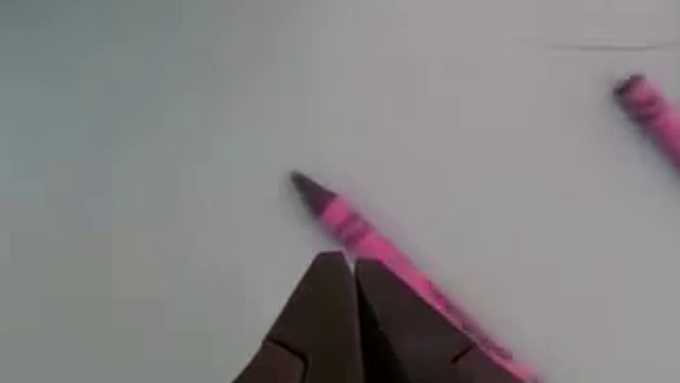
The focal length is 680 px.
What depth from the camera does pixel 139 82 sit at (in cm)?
17.0

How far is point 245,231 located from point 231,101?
3.4cm

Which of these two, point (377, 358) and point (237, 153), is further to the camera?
point (237, 153)

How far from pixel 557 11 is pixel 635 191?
0.183 feet

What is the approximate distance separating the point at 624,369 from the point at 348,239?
0.262 feet

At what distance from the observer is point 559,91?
0.648 feet

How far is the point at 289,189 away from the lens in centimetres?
17.3

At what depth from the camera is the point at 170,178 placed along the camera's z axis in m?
0.166

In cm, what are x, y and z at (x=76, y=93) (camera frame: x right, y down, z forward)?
(-6.6, -2.4, 16.6)

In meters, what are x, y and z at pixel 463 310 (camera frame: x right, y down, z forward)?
(0.031, 0.030, 0.176)

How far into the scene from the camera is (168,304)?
0.525 ft

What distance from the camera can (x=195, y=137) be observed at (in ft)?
0.559

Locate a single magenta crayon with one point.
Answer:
(415, 281)

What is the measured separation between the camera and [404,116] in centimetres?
18.5

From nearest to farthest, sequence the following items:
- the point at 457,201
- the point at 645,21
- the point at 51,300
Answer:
the point at 51,300, the point at 457,201, the point at 645,21

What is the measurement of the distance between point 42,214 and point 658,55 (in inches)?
6.96

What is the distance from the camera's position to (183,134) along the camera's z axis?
0.556 ft

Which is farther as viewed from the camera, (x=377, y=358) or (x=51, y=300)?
(x=51, y=300)
